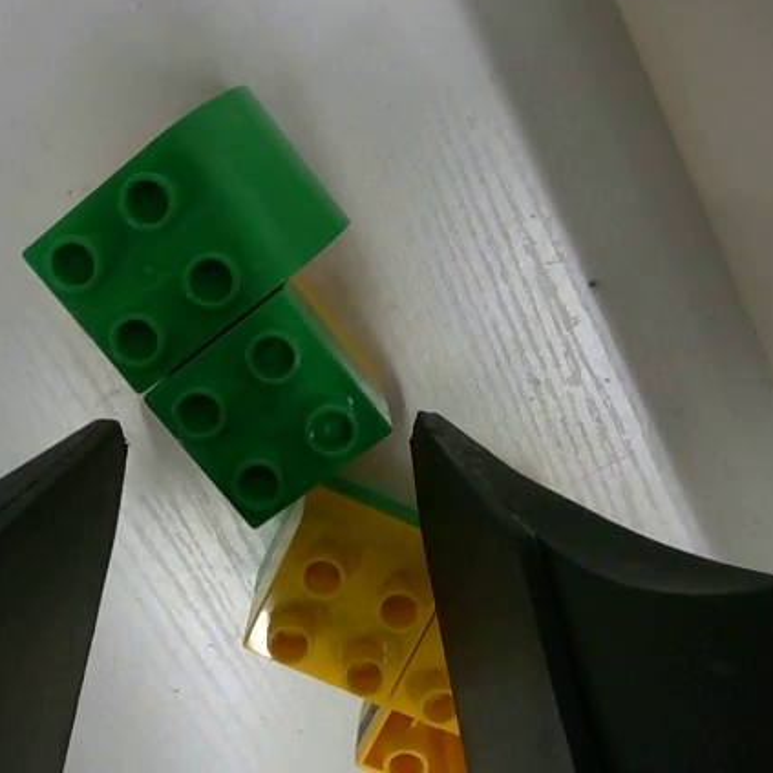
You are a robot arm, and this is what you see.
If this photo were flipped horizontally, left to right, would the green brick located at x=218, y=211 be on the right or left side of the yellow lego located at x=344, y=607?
right
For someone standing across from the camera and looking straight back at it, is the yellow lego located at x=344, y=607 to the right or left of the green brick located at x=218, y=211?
left
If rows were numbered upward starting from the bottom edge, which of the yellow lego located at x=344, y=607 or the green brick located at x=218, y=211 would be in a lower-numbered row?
the yellow lego
